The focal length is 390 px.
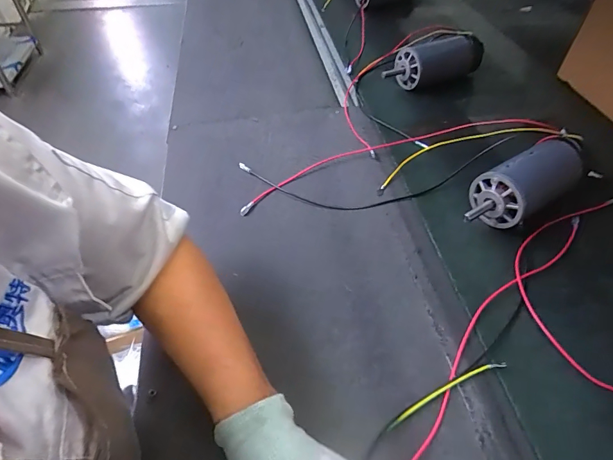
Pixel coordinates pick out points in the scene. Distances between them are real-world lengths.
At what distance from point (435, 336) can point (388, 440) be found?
0.117 m

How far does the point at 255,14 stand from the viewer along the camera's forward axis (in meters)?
1.072

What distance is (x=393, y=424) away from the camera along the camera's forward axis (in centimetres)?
35.4

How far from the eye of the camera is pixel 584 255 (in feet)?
1.637

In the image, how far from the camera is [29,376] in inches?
7.21

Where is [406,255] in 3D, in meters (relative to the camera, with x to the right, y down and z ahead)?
(0.123, 0.031, 0.485)

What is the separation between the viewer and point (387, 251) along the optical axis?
49.1 centimetres

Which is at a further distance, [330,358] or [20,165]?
[330,358]

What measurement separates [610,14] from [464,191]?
1.715ft

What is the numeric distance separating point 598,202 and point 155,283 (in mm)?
582

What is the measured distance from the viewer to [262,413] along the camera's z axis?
0.866 feet

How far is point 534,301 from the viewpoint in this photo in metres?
0.447

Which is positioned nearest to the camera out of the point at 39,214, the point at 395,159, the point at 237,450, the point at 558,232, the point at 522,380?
the point at 39,214

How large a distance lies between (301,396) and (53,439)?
0.233 m

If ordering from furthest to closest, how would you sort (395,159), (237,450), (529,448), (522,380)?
1. (395,159)
2. (522,380)
3. (529,448)
4. (237,450)

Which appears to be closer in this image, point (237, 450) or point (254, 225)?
point (237, 450)

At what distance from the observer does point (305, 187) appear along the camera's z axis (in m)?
0.576

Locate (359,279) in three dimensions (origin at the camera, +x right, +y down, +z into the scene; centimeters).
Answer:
(6.2, 5.8, 46.3)

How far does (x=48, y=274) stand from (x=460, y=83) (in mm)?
797

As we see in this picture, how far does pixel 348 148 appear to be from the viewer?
0.631 metres

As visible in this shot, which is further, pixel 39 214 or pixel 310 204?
pixel 310 204

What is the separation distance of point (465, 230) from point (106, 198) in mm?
424

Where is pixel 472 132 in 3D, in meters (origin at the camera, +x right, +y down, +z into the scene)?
(0.243, -0.143, 0.577)
